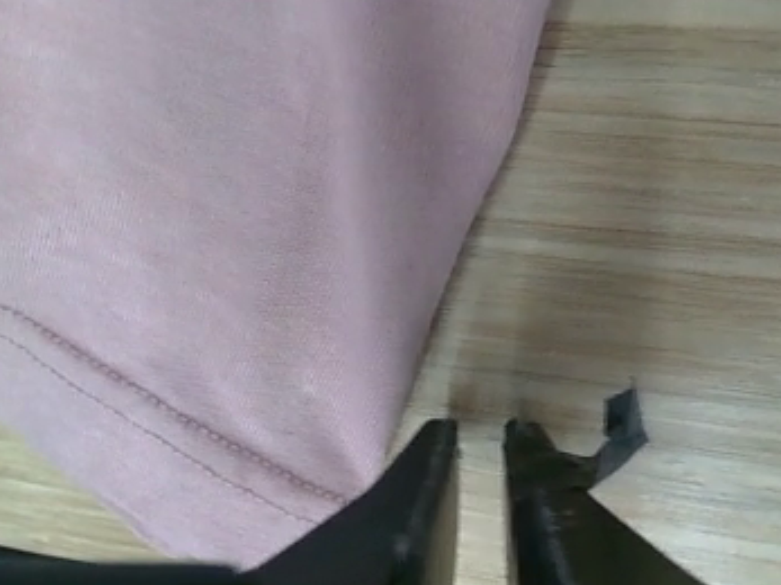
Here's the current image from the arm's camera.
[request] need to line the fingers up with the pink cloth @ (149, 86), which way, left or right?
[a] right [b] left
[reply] b
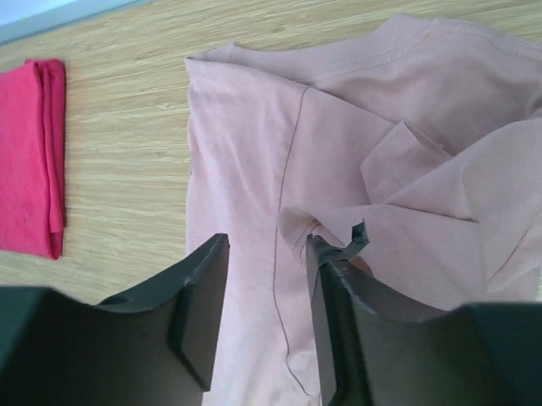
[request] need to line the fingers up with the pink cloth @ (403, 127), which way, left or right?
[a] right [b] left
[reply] a
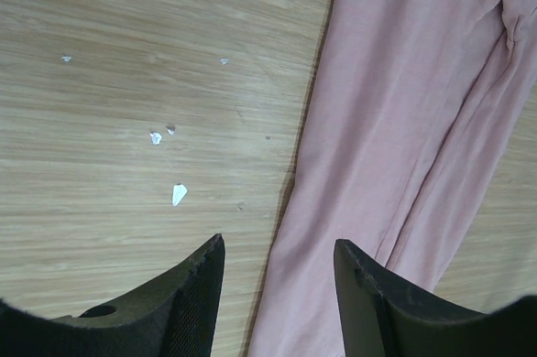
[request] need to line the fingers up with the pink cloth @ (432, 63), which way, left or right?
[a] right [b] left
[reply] a
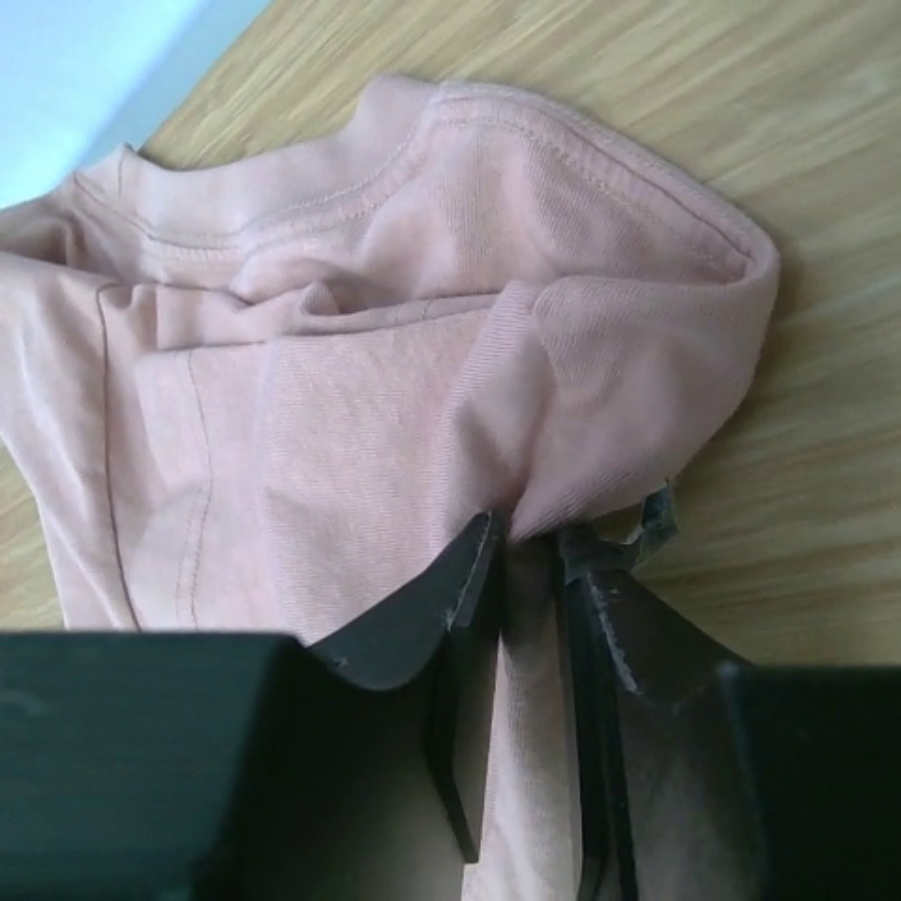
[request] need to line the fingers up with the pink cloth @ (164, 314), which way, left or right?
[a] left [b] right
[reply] a
